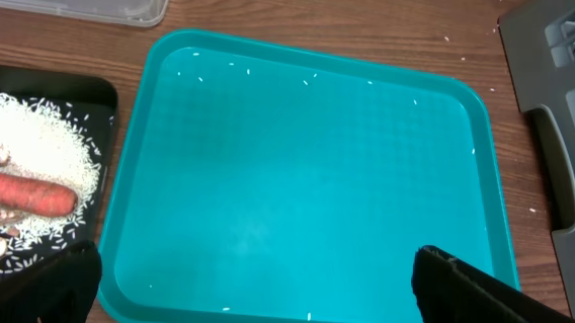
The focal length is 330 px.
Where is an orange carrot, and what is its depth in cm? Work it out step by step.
Pixel: (37, 196)
Opposite edges: (0, 203), (6, 175)
Size in the image = √((6 − 0)² + (203 − 175)²) = 29 px
Actual size ≈ 2.3 cm
Distance = focal length × actual size ÷ size in the image = 330 × 2.3 ÷ 29 = 26.2 cm
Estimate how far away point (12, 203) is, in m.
0.275
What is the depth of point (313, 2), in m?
0.441
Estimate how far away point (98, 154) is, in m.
0.321
